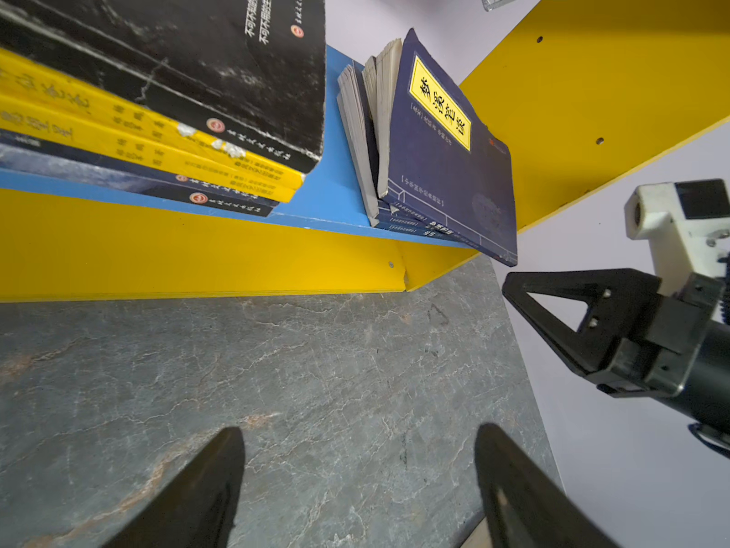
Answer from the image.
tcp to the yellow label located at (426, 88) along the approach axis, how far
Use centimetres. Just the number.
21.6
how much do i slide the jaws over and up or down so they're lined up on the navy book located at (444, 164)
Use centimetres.
7.7 right, 4.7 up
Where do I need to move, side to side and up and down, to be pointing at the yellow label located at (426, 88), in centimetres?
6.0 right, 9.8 up
How much should the hand move in the plane at right angles to the fingers to point right at the black book located at (222, 63), in centimetres?
4.8 left, 10.1 up
how much further forward from the fingertips to the black book located at (222, 63)
Use centimetres. Just the number.
7.6
